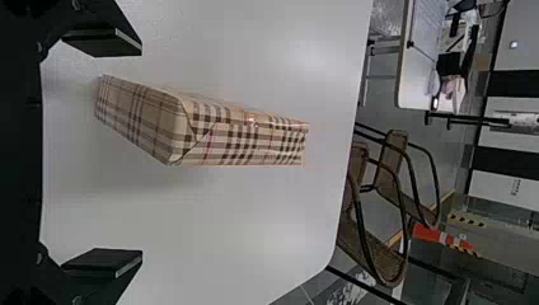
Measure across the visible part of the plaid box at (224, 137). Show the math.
Actual size: about 14.0 cm
Endpoints: (95, 111), (303, 154)
Size in the image = sqrt((303 - 95)^2 + (154 - 111)^2) = 212 px
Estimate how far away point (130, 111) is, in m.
0.14
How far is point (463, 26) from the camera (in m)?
1.09
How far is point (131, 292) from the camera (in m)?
0.23
